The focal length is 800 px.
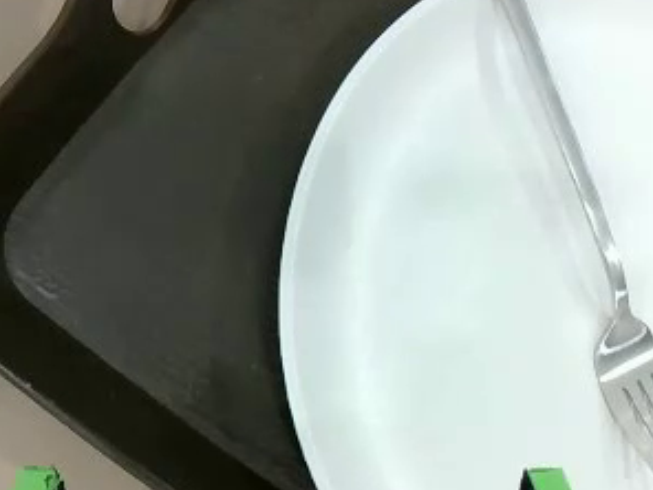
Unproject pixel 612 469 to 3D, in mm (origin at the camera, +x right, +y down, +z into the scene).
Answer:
(97, 75, 253)

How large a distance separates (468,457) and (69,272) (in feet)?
0.441

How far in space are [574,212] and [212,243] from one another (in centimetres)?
12.0

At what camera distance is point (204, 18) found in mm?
254

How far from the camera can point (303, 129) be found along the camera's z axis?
25.7cm

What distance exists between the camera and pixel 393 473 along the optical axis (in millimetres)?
230

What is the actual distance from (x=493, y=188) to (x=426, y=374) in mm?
64

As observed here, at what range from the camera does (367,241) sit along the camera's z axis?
0.787 feet

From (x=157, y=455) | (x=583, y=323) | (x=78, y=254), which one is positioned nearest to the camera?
(x=157, y=455)

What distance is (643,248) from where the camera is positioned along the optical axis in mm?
267

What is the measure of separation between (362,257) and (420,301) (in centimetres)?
2.3

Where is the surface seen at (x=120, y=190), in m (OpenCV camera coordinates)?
(-0.063, -0.017, 0.239)

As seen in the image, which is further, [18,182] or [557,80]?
[557,80]

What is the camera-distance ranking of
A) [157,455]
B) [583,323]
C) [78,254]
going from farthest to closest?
[583,323] > [78,254] > [157,455]

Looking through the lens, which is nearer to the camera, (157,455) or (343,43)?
(157,455)

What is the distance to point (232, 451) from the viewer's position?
0.236 metres

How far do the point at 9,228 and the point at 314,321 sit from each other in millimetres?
96

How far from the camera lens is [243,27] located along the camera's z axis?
257 mm

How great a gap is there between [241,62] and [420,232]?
3.12 inches

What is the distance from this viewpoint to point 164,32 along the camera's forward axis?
252 mm

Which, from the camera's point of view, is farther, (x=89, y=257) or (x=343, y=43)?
(x=343, y=43)

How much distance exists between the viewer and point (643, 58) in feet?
0.901

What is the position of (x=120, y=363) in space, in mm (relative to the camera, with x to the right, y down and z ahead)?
(-61, 35, 232)
